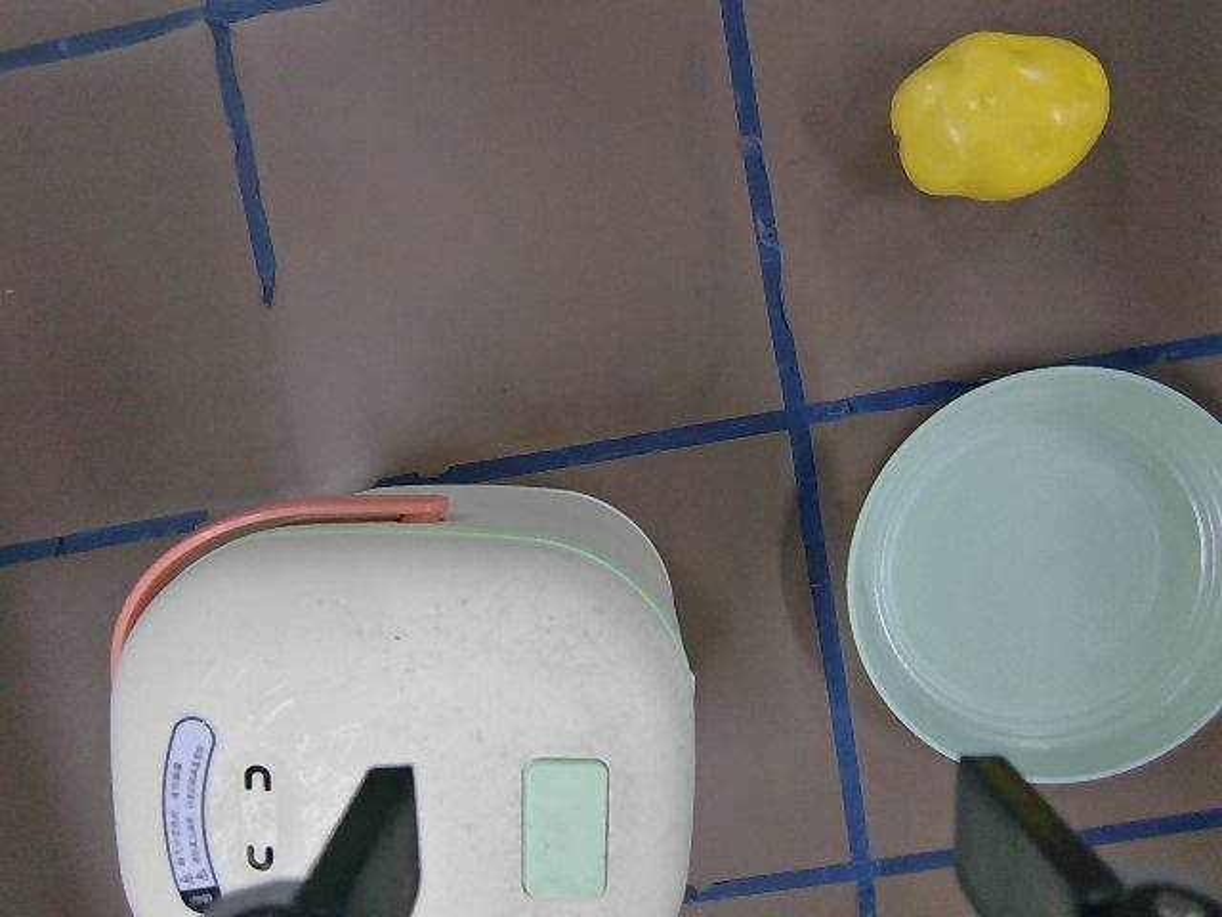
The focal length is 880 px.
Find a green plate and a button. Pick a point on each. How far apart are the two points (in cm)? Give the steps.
Green plate: at (1037, 591), depth ≈ 43.2 cm
Button: at (562, 788), depth ≈ 26.8 cm
Gap across the image ≈ 22.4 cm
Depth gap = 43.2 - 26.8 = 16.4 cm
Straight-line distance = sqrt(gap across the image^2 + depth gap^2) = sqrt(22.4^2 + 16.4^2) = 27.8 cm
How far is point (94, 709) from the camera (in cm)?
46.8
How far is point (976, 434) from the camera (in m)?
0.421
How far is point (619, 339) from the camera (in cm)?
43.4
